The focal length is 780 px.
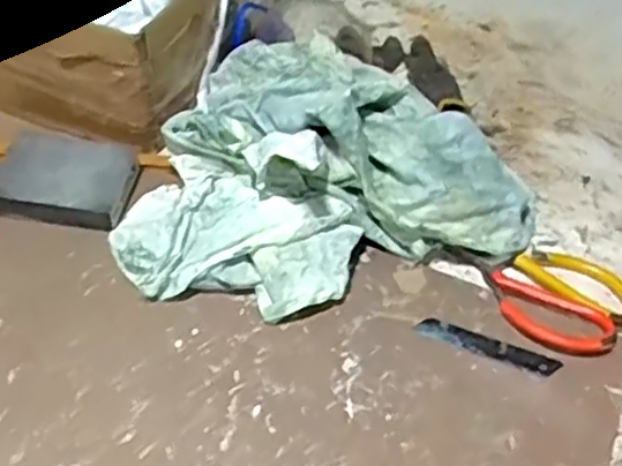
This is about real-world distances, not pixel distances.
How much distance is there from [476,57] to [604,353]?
395mm

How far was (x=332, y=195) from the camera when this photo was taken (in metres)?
0.606

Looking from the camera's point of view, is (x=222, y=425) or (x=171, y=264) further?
(x=171, y=264)

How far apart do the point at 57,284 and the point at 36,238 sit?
0.176 feet

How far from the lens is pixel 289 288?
21.73 inches

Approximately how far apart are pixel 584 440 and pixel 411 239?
187mm

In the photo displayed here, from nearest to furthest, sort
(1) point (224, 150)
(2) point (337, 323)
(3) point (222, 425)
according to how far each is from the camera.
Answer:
(3) point (222, 425), (2) point (337, 323), (1) point (224, 150)

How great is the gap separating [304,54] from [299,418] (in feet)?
1.099

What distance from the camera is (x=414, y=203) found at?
584 millimetres

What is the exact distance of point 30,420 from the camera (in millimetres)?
501

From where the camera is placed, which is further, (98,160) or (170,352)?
(98,160)

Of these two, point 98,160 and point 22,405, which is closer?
point 22,405

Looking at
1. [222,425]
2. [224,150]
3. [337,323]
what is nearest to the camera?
[222,425]

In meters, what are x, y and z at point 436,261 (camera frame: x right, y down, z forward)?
(0.103, 0.023, 0.634)

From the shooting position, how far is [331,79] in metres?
0.681

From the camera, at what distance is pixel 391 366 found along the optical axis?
0.537m

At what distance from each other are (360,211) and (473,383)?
0.156 metres

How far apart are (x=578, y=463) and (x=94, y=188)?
402mm

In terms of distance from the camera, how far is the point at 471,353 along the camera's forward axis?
54.1 cm

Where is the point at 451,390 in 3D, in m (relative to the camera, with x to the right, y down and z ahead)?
(0.094, 0.105, 0.519)

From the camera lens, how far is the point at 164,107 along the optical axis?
0.691m

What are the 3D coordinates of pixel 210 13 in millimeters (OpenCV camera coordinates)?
(-91, -200, 709)

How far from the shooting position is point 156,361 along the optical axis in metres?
0.532
